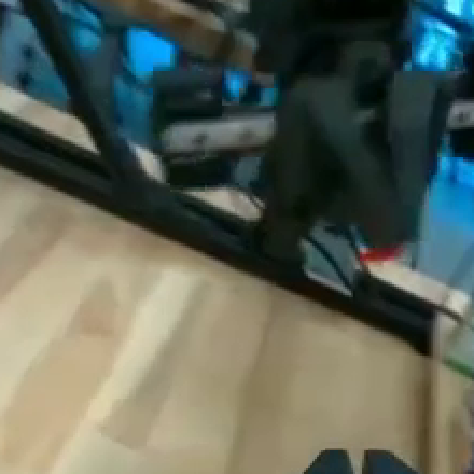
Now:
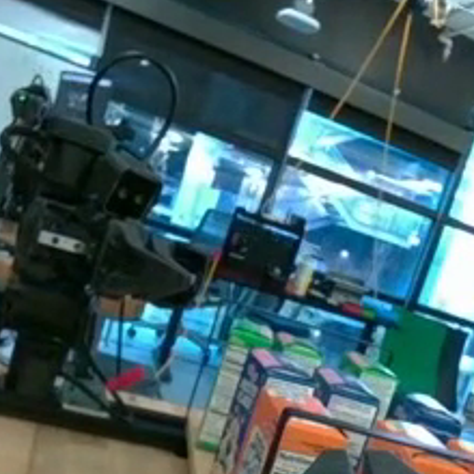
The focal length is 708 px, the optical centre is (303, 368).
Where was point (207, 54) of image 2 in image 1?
out of view
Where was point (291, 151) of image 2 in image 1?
out of view
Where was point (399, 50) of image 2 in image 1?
out of view
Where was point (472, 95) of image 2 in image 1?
out of view
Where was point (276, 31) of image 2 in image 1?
out of view
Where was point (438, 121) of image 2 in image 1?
out of view
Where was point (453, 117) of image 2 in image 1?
out of view
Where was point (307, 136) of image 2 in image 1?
out of view
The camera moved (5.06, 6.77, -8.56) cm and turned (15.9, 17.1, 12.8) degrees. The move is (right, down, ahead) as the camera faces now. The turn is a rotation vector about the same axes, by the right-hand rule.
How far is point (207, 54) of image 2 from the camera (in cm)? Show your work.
Match in image 1: out of view, so can't triangulate
Depth ≈ 406.9 cm
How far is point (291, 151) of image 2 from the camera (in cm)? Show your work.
Match in image 1: out of view, so can't triangulate
Depth ≈ 430.1 cm
